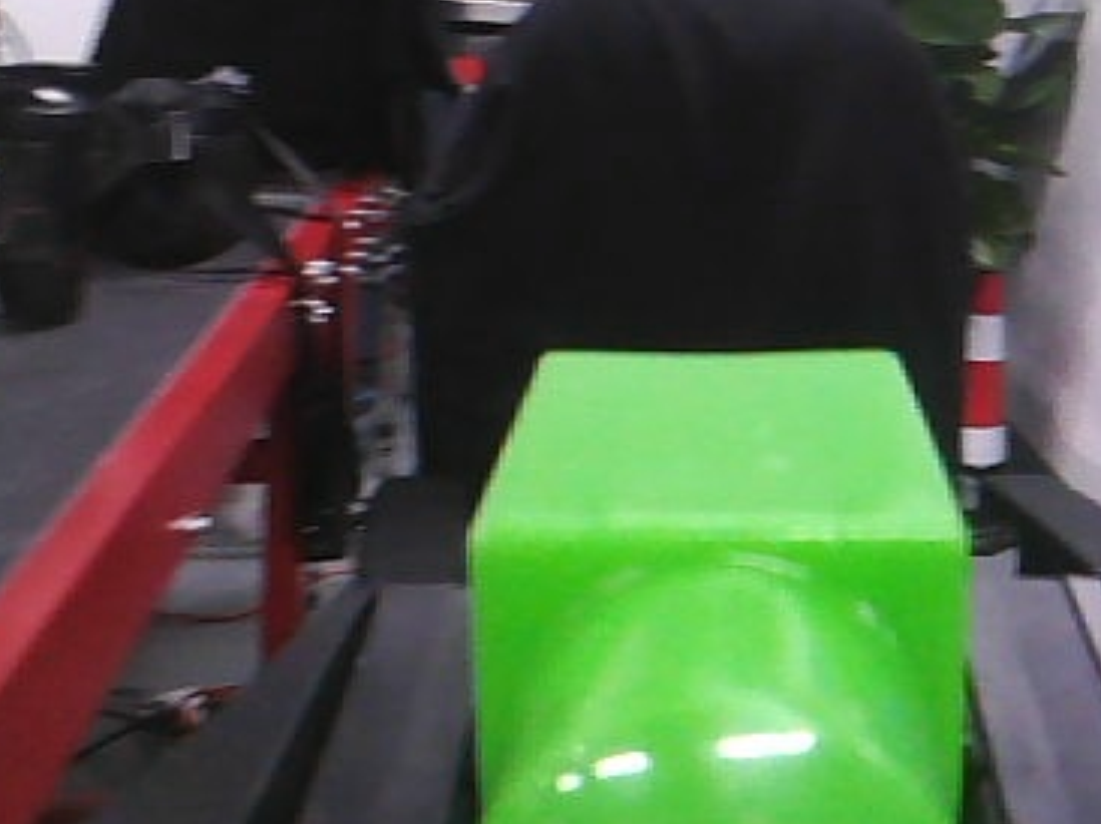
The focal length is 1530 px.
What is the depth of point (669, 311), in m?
1.384
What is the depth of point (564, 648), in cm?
9.0
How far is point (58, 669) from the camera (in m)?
0.749
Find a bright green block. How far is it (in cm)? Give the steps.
Location: (723, 557)
Edge pixels: (479, 699), (964, 699)
Size in the image = 964 − 479 = 485 px
Physical size ≈ 2.9 cm
Distance from the camera = focal length × physical size / size in the image = 1530 × 2.9 / 485 = 9.1 cm
